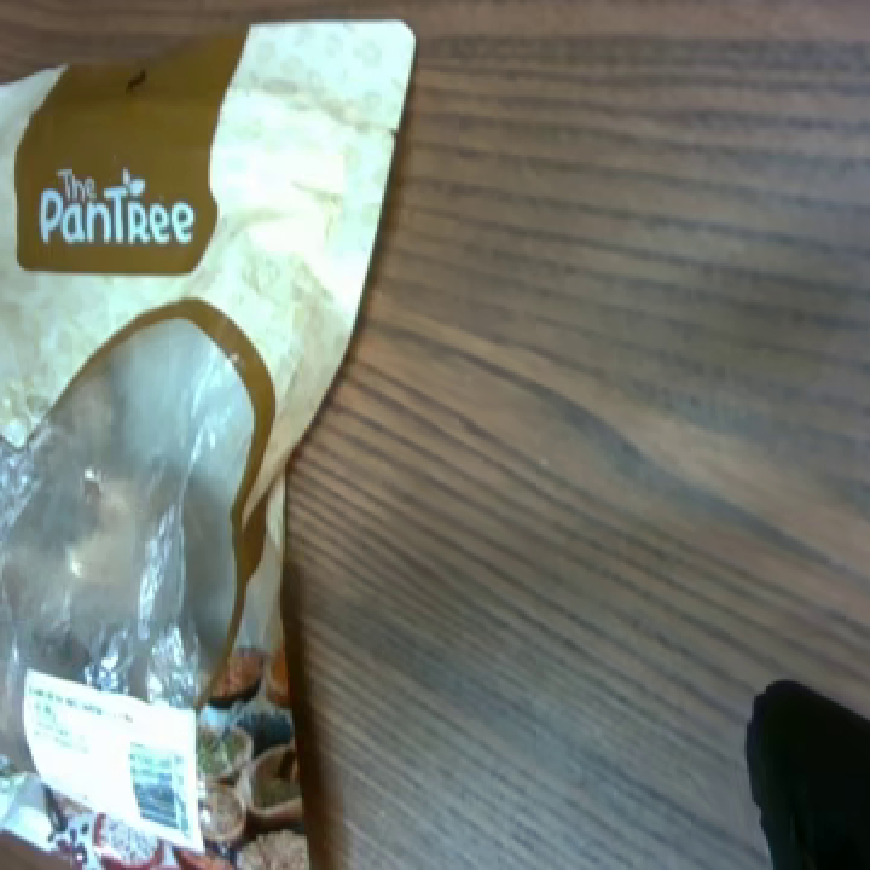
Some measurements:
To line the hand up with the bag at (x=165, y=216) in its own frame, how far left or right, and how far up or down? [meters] 0.053 meters to the left, then 0.039 meters up.
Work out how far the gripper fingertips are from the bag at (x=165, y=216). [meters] 0.145 meters.
